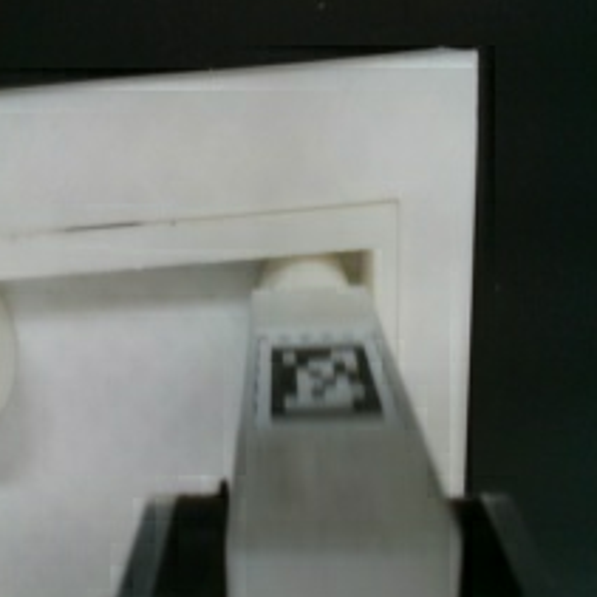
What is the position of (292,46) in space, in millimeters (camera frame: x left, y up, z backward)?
(2, 44, -140)

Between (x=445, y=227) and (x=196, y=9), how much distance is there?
83mm

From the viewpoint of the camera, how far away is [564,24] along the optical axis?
0.460 feet

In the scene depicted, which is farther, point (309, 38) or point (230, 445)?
point (230, 445)

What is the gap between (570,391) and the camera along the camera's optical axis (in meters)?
0.162

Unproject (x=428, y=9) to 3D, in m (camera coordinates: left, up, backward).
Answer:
(-0.040, 0.050, -0.139)

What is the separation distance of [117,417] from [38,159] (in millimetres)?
61

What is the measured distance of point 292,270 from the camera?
0.131 meters

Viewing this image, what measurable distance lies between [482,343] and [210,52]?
0.108 m

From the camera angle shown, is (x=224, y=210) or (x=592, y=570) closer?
(x=224, y=210)

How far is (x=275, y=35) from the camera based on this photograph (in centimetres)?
13.9

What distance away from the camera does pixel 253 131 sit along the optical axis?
0.118 meters

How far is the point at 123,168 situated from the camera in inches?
4.68

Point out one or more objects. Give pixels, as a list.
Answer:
- gripped leg [321,380]

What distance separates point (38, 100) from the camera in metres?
0.115

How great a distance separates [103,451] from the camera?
0.161m

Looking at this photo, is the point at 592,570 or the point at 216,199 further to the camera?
the point at 592,570

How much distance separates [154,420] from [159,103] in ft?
0.230
